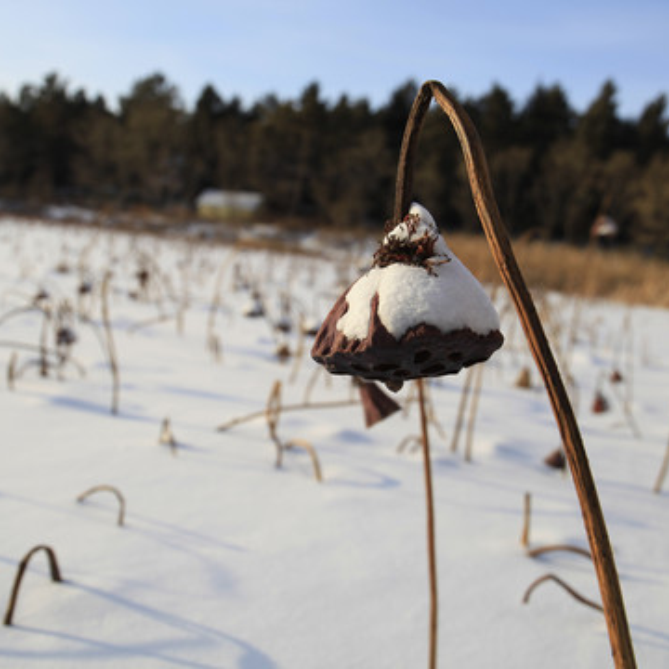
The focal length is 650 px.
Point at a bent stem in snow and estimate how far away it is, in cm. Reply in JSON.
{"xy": [21, 575], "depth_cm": 109.0}
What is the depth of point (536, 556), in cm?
145.2
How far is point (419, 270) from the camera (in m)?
0.701
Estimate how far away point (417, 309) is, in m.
0.664
